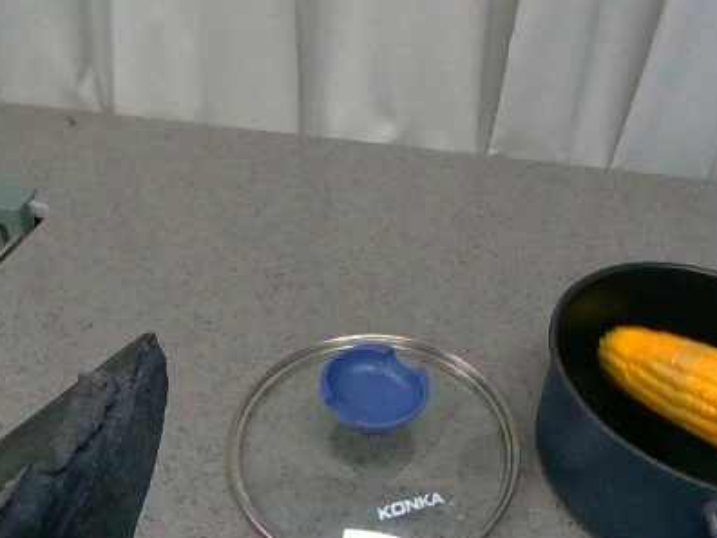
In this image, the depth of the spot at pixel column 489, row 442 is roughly forty-four centimetres.
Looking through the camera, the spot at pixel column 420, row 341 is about fifty-one centimetres away.
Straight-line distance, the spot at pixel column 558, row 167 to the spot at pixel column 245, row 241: thirty-three centimetres.
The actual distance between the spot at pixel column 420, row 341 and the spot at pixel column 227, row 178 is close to twenty-seven centimetres.
